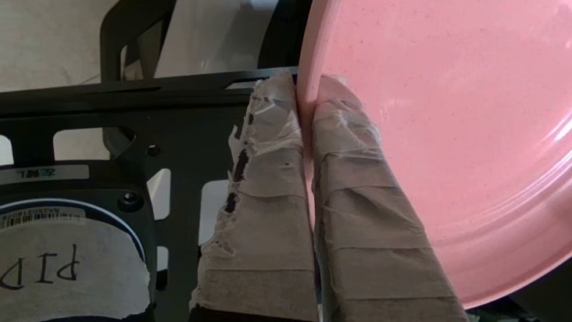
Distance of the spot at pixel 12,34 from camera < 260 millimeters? no
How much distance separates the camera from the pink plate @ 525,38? approximately 192 millimeters
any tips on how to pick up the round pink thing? grip it by the rim, keep it level
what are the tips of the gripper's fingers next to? the rim of the pink plate
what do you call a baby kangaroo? a joey
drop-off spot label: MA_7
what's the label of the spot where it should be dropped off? the drop-off spot label is MA_7.
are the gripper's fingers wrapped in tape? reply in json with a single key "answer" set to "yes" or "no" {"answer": "yes"}
